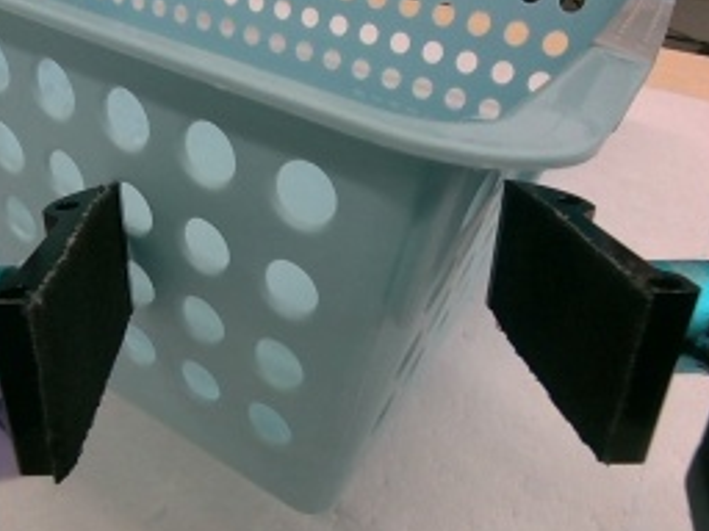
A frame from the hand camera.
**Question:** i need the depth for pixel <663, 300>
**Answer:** 77 millimetres.

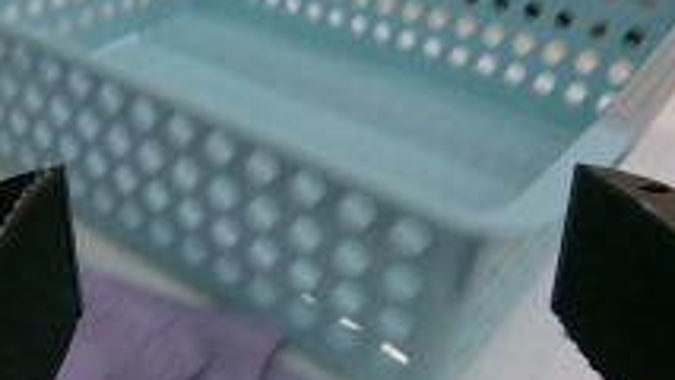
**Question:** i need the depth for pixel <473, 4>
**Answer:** 349 millimetres.

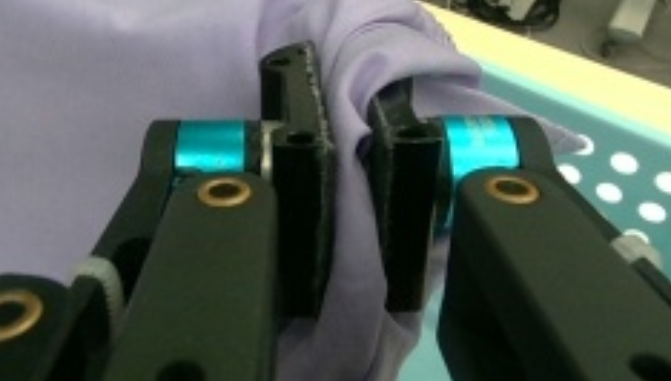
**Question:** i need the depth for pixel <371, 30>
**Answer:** 107 millimetres.

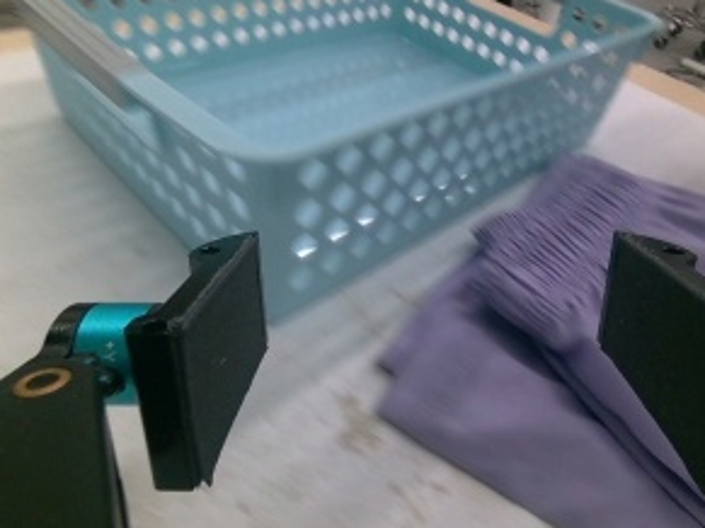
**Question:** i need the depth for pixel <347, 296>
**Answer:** 224 millimetres.

